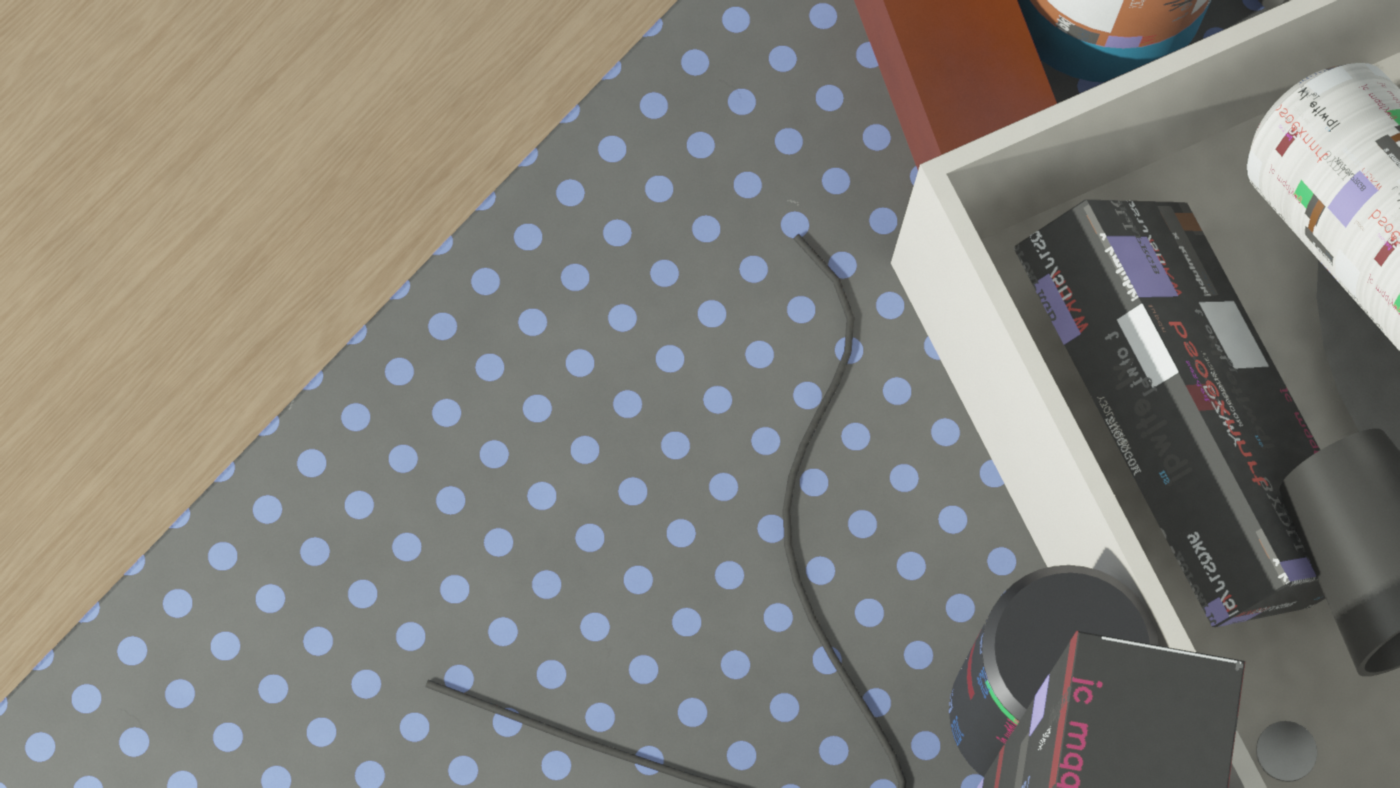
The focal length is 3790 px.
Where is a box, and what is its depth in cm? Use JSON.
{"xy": [1182, 395], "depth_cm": 145.4}
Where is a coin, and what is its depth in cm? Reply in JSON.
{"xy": [1286, 751], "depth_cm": 151.1}
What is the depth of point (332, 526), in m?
1.525
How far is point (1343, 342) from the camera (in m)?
1.544
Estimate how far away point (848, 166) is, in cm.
157.8
